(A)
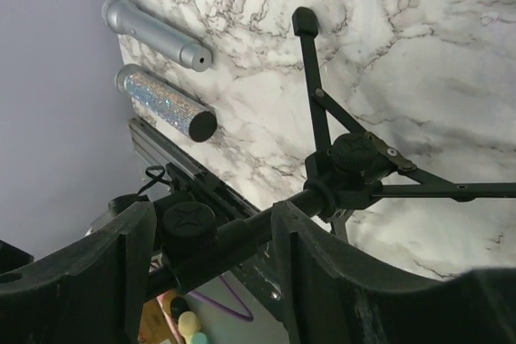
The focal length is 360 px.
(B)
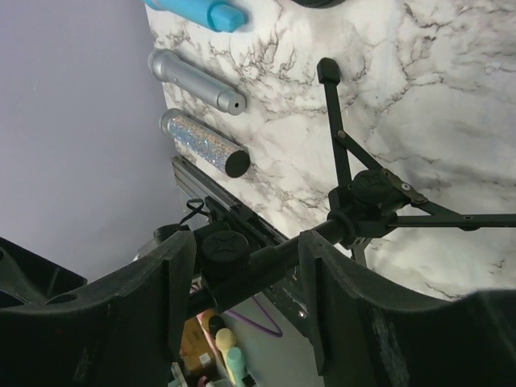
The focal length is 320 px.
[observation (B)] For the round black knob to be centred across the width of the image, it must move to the left.
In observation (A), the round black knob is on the right.
